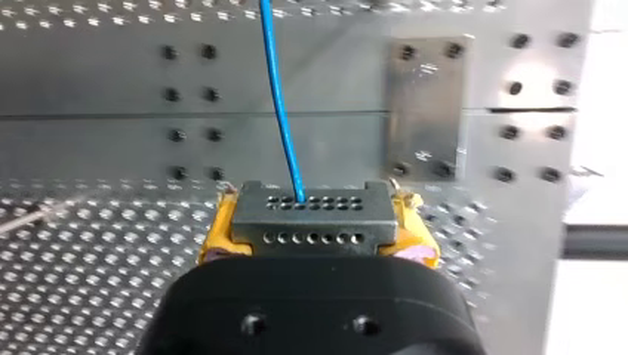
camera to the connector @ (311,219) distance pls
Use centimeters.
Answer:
I'd say 11.5cm.
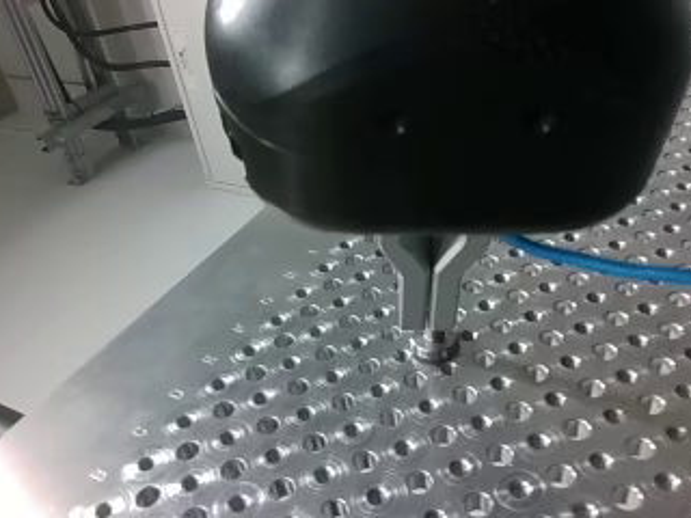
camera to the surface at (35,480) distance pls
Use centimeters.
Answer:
I'd say 23.4cm.
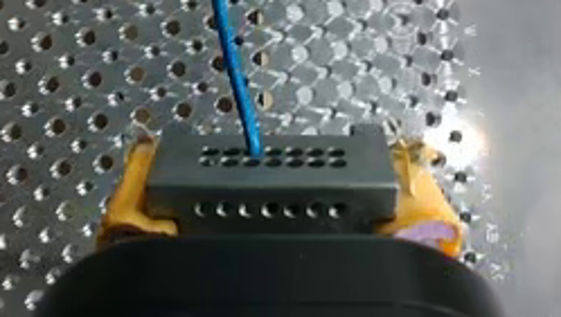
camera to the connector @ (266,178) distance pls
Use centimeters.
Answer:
I'd say 11.7cm.
